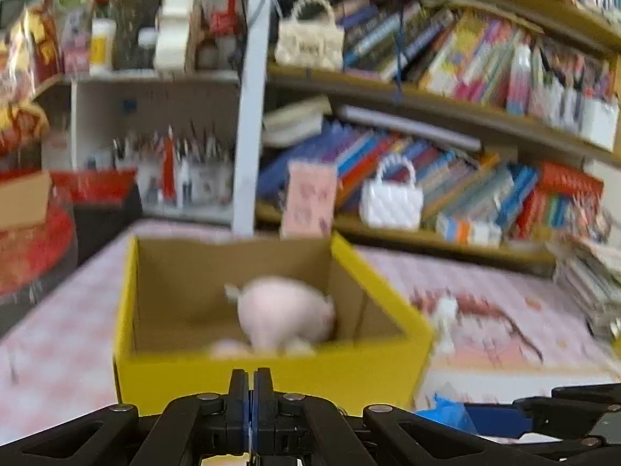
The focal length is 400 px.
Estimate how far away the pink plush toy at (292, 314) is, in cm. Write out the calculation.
Real span ≈ 10.8 cm
Edges: (238, 314), (334, 314)
Span in the image = 334 - 238 = 96 px
Depth = focal length * real span / span in the image = 400 * 10.8 / 96 = 45.0 cm
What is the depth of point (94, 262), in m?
0.61
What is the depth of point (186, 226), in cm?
79.1
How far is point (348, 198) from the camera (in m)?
0.81
